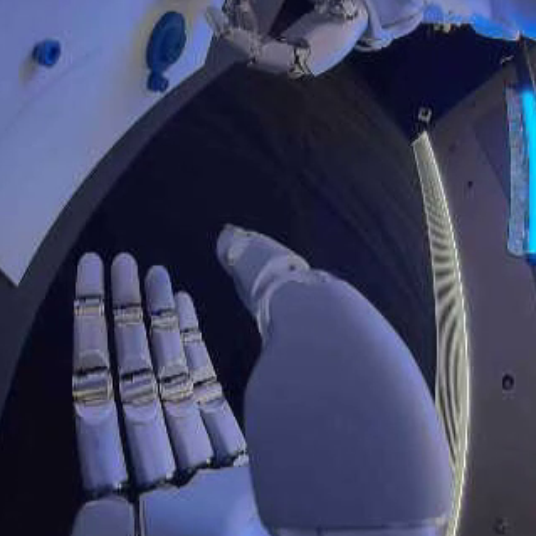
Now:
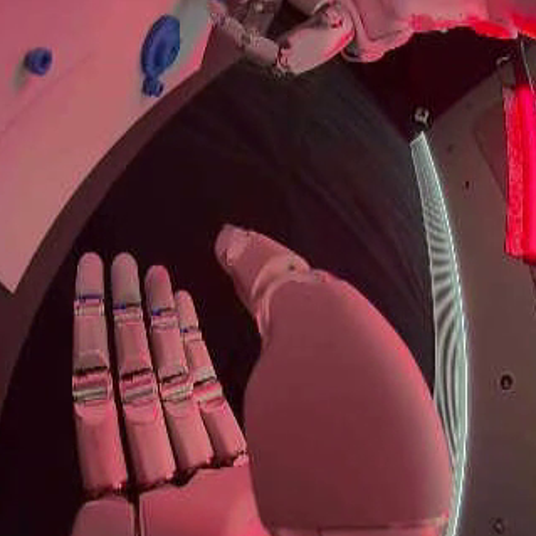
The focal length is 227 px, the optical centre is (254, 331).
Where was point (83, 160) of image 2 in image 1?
[85, 158]
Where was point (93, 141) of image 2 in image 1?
[95, 139]
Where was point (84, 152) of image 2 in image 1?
[87, 149]
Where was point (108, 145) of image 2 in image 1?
[110, 143]
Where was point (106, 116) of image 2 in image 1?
[109, 114]
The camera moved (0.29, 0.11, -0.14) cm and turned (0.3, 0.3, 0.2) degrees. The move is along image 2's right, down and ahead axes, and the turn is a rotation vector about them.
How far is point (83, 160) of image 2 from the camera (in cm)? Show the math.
Match in image 1: (85, 158)
Lens distortion: too large to triangulate
Estimated depth: about 16.7 cm
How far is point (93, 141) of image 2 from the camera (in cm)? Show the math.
Match in image 1: (95, 139)
Lens distortion: too large to triangulate
Estimated depth: about 16.7 cm
